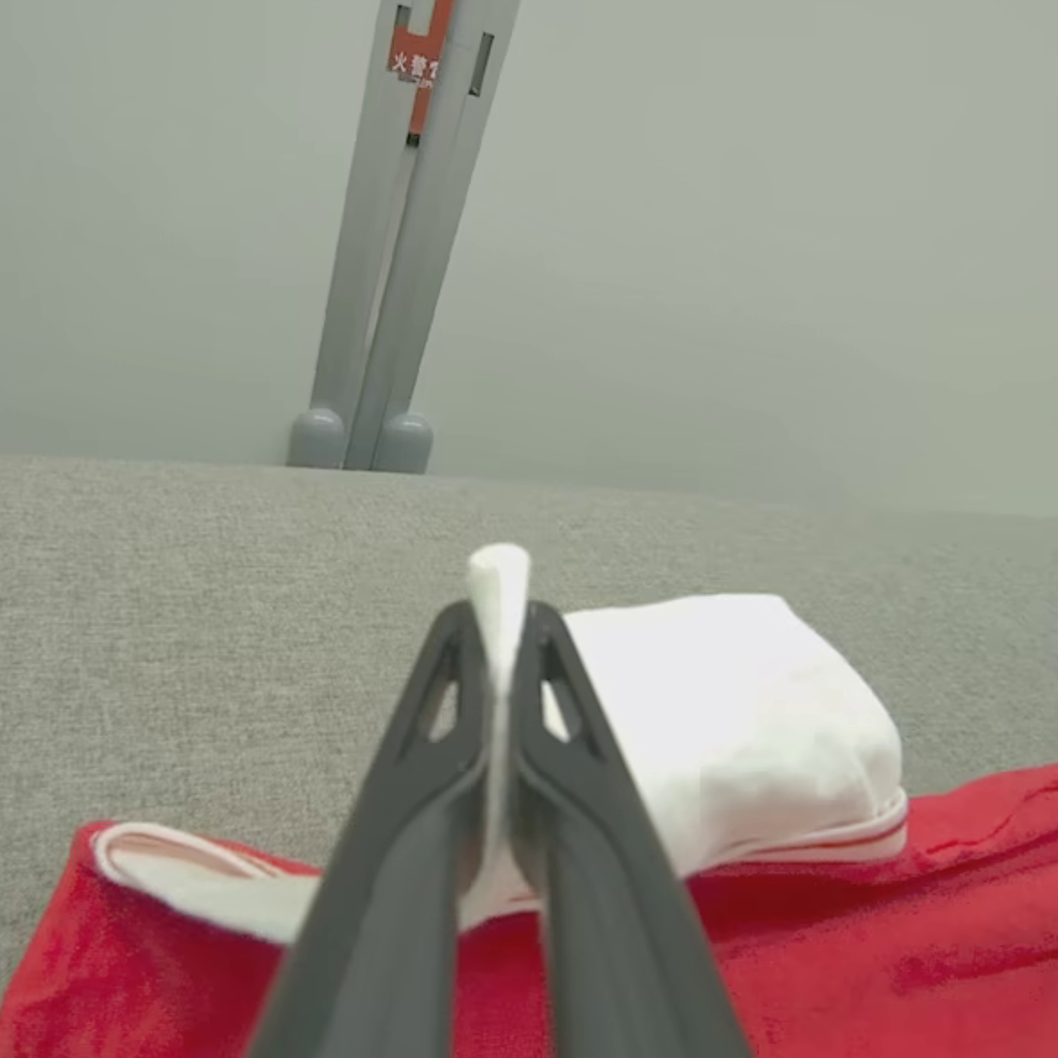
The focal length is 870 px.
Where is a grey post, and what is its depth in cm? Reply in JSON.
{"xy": [410, 221], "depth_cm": 57.2}
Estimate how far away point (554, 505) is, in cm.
36.6
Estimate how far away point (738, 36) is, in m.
0.553
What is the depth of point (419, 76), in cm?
51.5
